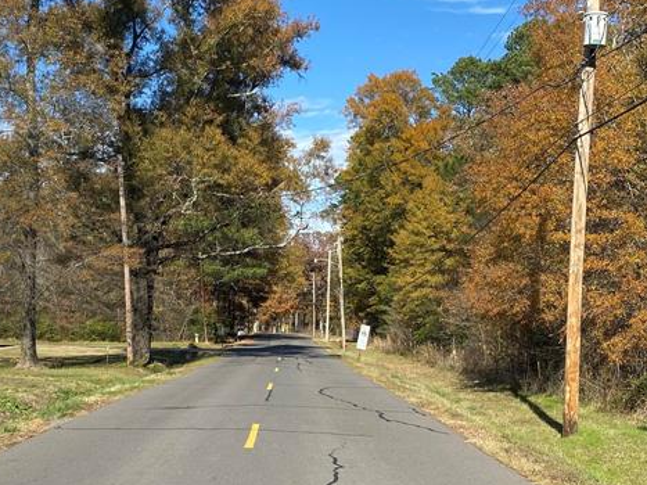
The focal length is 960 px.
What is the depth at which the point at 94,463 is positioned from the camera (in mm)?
11558

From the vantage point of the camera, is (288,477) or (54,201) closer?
(288,477)

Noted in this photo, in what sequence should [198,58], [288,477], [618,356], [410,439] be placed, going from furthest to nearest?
[198,58]
[618,356]
[410,439]
[288,477]

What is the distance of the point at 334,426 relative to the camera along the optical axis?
1628 centimetres

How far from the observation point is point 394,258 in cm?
5268

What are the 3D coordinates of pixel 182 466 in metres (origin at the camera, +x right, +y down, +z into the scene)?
(-1.73, 2.73, 11.46)

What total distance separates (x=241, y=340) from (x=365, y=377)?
48.5 m

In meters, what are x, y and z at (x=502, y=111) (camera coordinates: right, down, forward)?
(4.97, -3.67, 27.71)

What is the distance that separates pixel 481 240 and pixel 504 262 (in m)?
3.62

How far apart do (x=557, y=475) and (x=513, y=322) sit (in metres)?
15.1

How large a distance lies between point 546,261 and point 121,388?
11.1 m

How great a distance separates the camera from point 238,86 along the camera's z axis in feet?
127

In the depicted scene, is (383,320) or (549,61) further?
(383,320)

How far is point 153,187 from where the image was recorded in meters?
34.8

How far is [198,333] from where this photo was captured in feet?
227

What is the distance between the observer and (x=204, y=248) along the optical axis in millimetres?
40091

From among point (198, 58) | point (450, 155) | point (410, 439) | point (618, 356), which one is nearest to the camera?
point (410, 439)

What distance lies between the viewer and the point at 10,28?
30563 millimetres

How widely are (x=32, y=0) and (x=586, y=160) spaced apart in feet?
70.9

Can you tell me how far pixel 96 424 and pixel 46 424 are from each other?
3.09ft

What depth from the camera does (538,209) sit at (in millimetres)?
22611

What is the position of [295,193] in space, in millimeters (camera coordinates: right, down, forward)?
(-1201, -2024, 39771)

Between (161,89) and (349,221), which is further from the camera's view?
(349,221)
